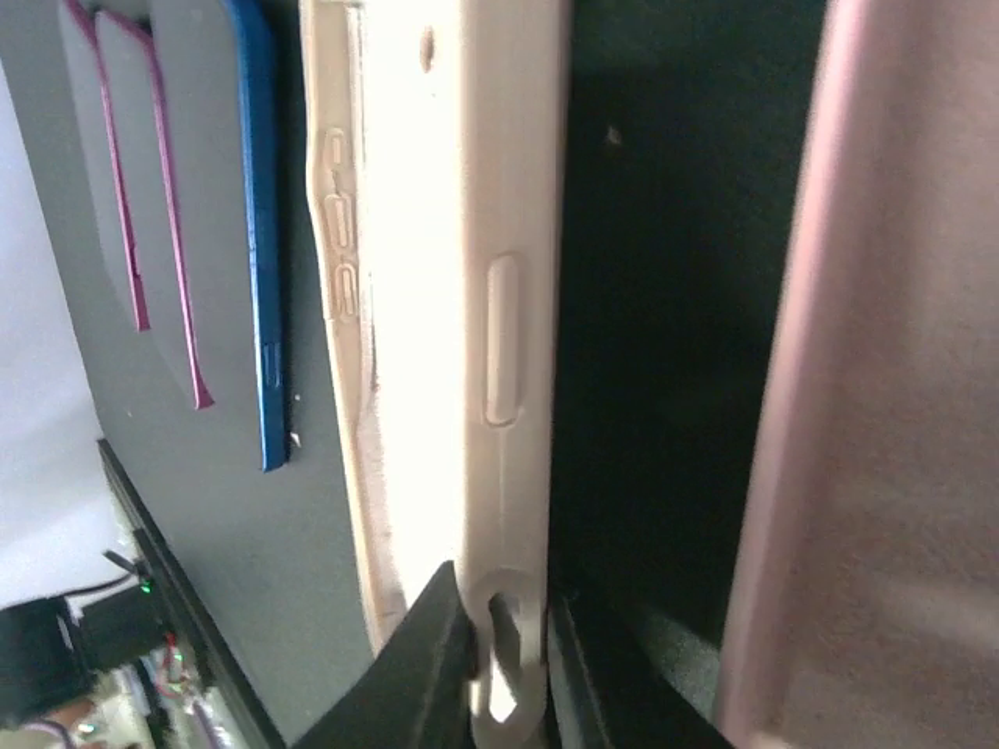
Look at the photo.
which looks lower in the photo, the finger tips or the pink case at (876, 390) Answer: The finger tips.
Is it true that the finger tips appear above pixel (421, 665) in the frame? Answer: Yes.
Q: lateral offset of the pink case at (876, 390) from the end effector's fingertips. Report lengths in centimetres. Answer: 3.7 centimeters to the right.
